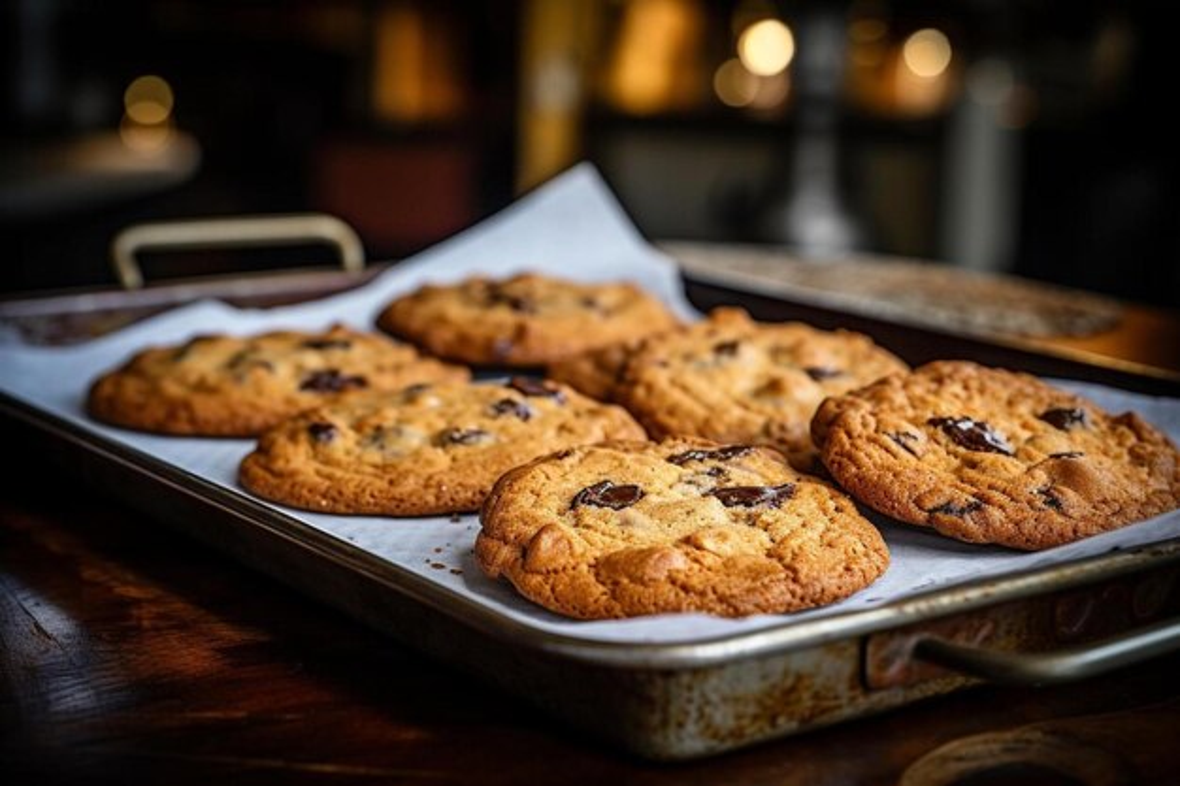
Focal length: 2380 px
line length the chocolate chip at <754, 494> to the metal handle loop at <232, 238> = 35 centimetres
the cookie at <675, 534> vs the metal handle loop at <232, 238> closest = The cookie
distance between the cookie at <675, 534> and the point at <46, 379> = 28 centimetres
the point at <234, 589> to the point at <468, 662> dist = 8 centimetres
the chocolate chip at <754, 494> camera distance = 54 centimetres
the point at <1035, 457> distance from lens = 57 centimetres
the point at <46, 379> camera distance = 73 centimetres
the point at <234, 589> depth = 55 centimetres
